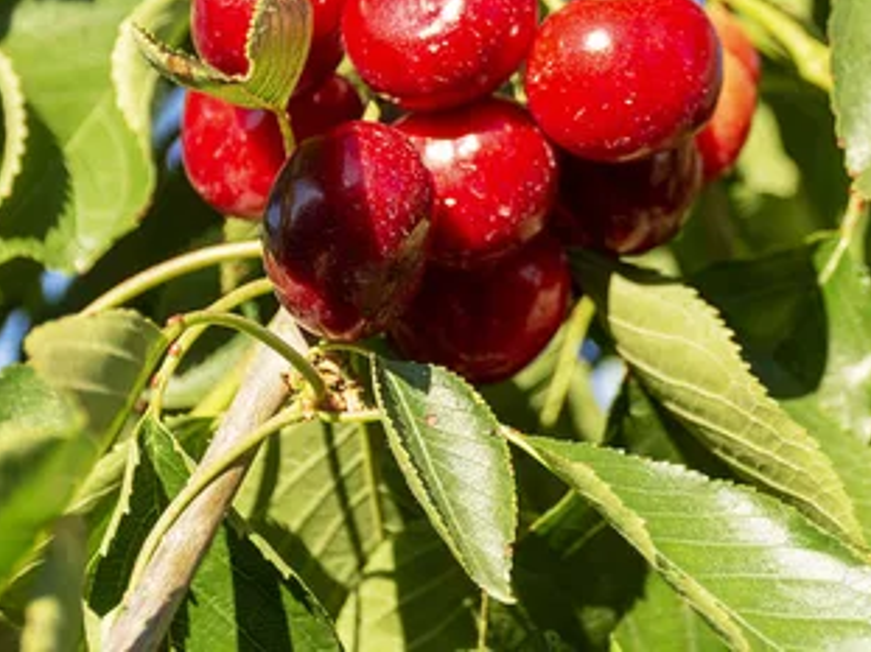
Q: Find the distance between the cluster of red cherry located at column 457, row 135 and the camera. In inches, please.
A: around 12.0 inches
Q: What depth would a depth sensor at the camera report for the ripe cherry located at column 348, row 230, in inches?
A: around 11.1 inches
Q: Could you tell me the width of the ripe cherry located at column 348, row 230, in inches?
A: around 0.8 inches
